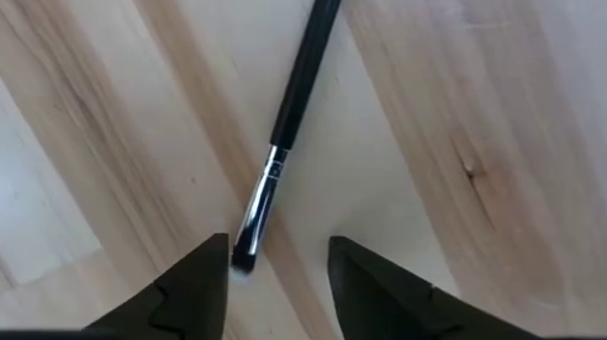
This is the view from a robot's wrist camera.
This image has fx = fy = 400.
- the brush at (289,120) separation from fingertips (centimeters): 3.6
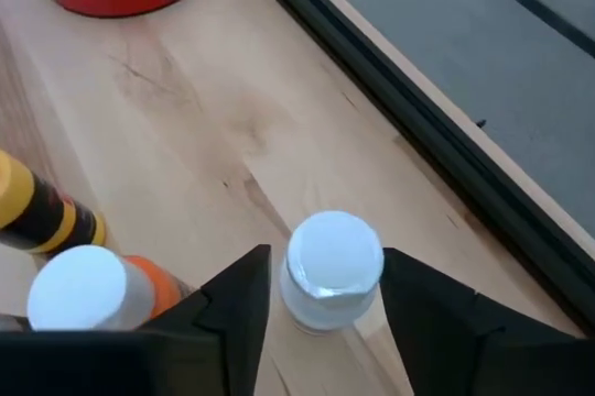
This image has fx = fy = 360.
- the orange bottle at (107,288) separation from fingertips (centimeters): 6.3
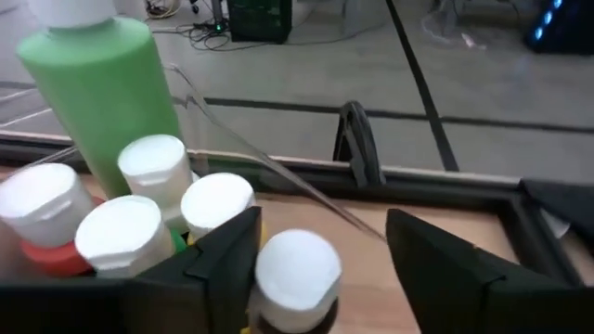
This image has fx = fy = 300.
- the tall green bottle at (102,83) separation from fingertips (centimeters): 10.0
